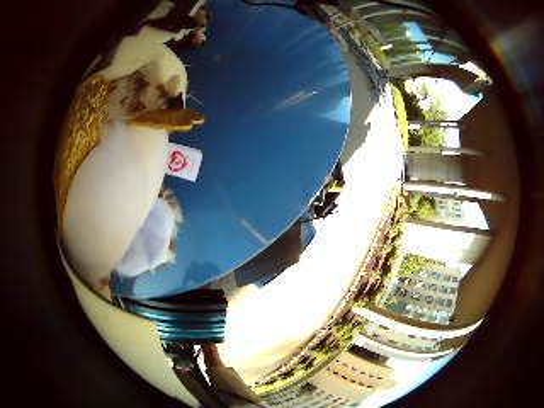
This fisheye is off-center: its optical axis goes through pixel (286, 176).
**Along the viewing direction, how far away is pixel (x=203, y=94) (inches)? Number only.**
4.4

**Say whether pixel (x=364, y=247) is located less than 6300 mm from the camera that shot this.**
Yes.

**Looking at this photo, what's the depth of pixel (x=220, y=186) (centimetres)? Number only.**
14.1

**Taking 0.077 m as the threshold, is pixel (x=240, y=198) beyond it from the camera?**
Yes.

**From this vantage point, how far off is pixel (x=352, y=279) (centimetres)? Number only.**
283.8

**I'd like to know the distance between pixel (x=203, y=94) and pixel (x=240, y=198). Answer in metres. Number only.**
0.137

